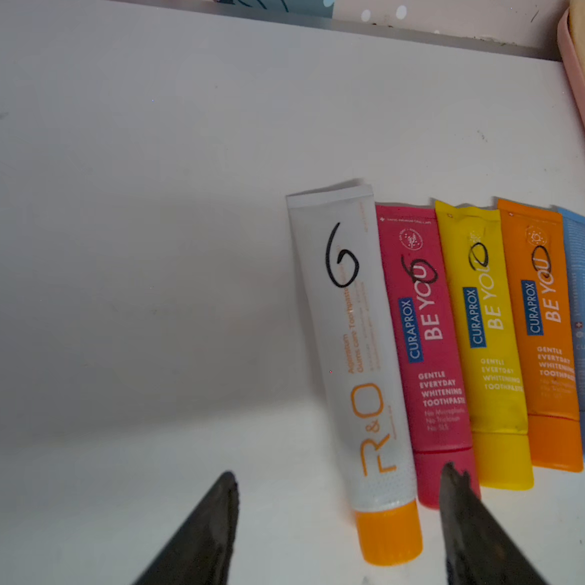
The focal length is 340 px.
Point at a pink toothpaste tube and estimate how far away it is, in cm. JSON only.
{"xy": [424, 329], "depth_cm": 17.0}
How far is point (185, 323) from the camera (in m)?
0.167
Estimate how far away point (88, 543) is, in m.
0.138
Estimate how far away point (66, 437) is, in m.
0.146
